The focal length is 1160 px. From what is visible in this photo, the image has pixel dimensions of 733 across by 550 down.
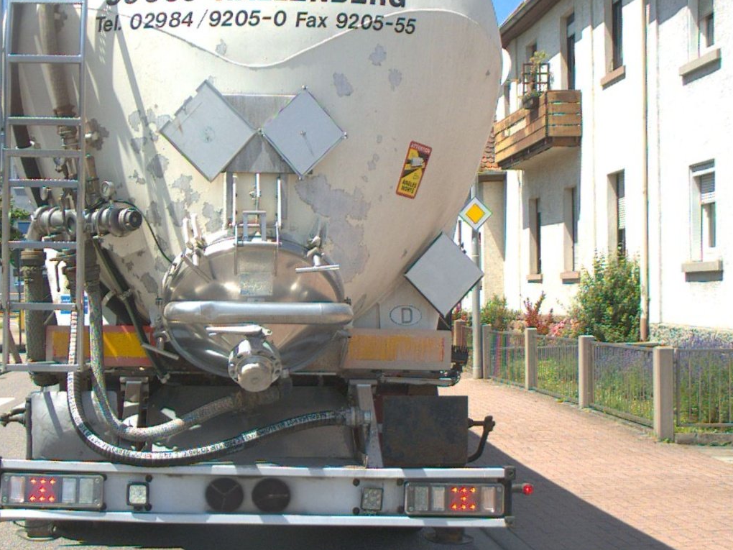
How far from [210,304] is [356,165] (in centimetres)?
100

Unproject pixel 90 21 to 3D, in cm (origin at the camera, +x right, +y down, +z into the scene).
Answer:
(-122, -107, 508)

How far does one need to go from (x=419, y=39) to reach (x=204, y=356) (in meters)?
1.74

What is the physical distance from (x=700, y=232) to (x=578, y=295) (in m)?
2.88

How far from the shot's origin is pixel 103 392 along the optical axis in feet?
17.4

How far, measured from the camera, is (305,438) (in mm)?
5698

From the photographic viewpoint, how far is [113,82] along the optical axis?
5.23 m

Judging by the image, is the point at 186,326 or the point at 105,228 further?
the point at 186,326

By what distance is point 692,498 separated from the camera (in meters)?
8.82

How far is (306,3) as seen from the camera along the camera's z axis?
5.24m

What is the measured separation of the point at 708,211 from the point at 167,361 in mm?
14545

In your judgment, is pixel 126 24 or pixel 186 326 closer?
pixel 126 24

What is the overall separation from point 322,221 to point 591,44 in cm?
1921

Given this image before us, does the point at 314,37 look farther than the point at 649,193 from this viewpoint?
No

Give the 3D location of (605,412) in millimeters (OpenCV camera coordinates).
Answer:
(2782, 1540, 13937)

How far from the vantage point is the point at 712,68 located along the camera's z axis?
1803 cm

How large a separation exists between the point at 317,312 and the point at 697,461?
21.7 ft

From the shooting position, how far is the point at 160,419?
18.3 feet

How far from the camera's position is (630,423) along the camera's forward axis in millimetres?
12940

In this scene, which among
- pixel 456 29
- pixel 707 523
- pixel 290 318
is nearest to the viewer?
pixel 290 318

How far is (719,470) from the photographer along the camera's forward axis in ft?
33.0

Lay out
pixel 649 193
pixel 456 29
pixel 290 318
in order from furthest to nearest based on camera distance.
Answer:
pixel 649 193 → pixel 456 29 → pixel 290 318

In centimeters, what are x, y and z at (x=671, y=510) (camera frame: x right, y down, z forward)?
(214, 158, 841)
